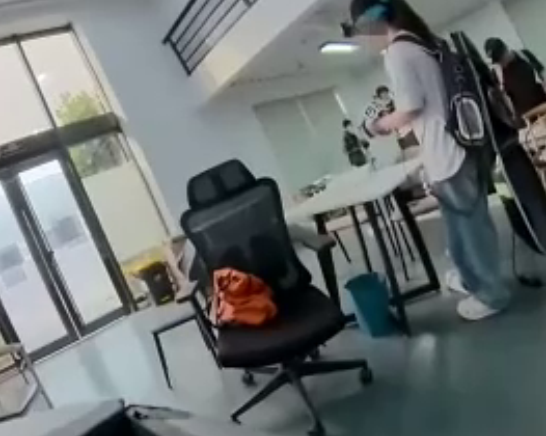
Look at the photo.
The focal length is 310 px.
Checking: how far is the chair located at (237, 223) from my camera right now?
~1.637 meters

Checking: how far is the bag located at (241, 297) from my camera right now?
~1.391 meters

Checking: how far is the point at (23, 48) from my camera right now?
~3.314 meters

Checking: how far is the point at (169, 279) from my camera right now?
~3.955 meters

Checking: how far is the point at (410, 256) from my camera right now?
~2.779 meters

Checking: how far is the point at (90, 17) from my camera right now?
~3.860 meters

